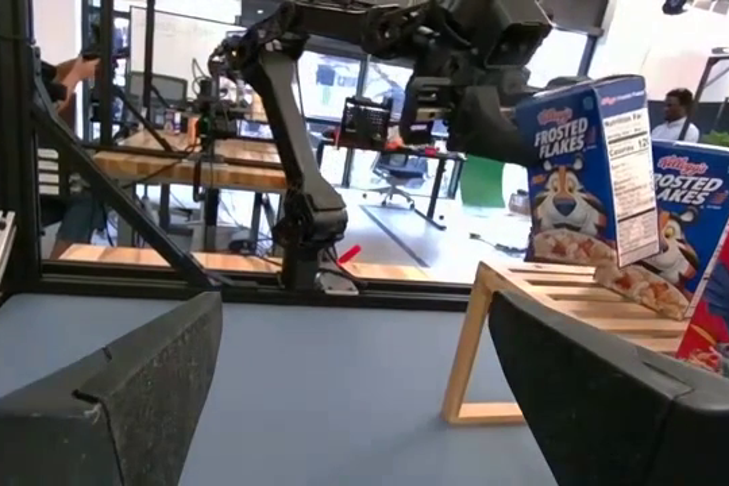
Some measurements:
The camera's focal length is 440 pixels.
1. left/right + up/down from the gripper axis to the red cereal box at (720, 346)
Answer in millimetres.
Right 199 millimetres and down 78 millimetres
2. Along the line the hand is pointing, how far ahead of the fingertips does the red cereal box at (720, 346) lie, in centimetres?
Approx. 9.9 centimetres
